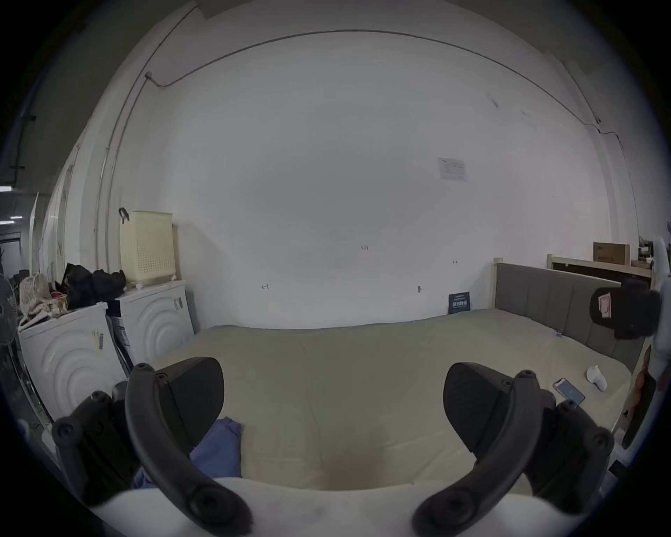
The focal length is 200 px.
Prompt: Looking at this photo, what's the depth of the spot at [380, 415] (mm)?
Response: 445 millimetres.

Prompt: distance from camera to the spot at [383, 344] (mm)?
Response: 886 millimetres.

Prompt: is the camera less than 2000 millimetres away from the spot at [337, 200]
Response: Yes.

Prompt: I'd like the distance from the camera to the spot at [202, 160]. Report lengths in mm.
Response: 1124 millimetres.

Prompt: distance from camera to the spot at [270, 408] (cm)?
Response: 48.8 centimetres.

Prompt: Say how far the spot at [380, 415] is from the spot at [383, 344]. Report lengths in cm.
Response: 45.6 centimetres.

